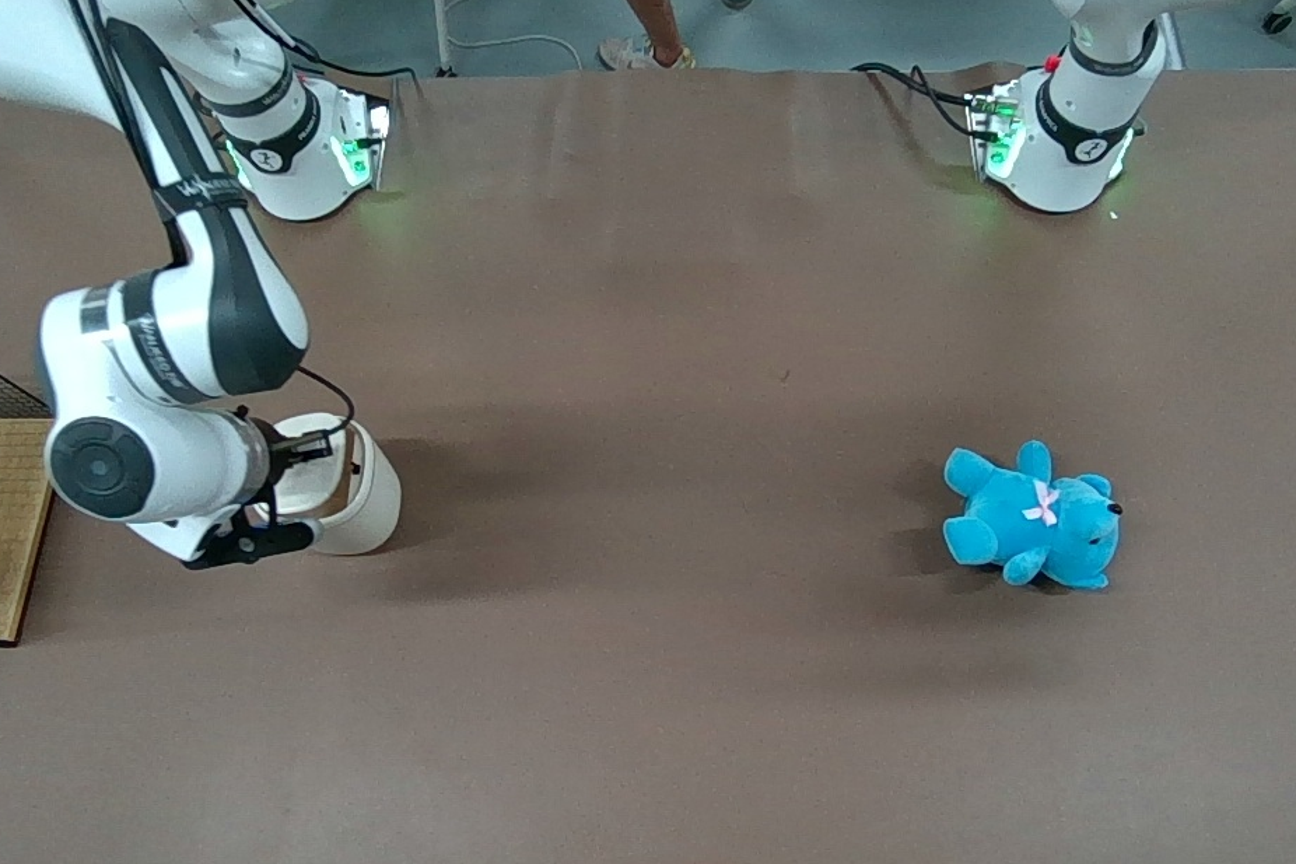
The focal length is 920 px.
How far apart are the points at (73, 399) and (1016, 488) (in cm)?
89.5
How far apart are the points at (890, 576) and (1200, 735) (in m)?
0.378
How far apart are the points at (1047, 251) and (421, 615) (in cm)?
95.6
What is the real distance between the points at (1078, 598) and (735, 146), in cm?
76.5
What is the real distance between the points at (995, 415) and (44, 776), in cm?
120.0
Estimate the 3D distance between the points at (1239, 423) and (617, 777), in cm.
88.7
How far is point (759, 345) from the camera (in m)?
1.212
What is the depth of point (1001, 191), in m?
1.284
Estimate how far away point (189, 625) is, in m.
1.099
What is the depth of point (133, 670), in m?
1.078
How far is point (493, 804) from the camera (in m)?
1.016
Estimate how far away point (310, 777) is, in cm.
103.1
